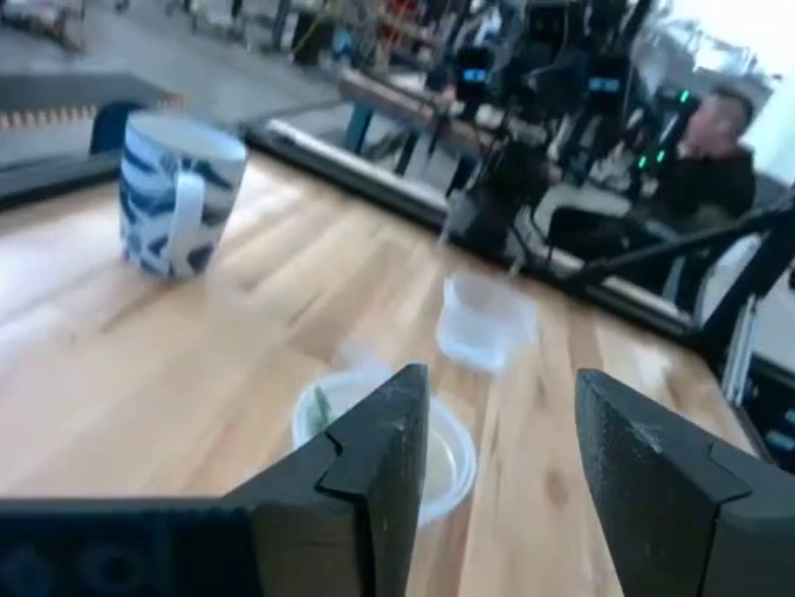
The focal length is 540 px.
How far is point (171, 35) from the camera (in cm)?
497.5
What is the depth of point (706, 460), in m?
0.07
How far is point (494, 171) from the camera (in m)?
0.72
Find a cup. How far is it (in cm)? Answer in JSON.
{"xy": [183, 158], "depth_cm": 38.5}
